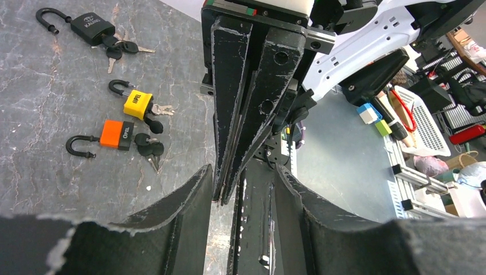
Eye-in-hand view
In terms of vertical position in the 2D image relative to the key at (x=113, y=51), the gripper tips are further down.
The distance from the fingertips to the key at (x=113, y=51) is 45 centimeters.
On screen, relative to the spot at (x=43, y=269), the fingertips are higher.
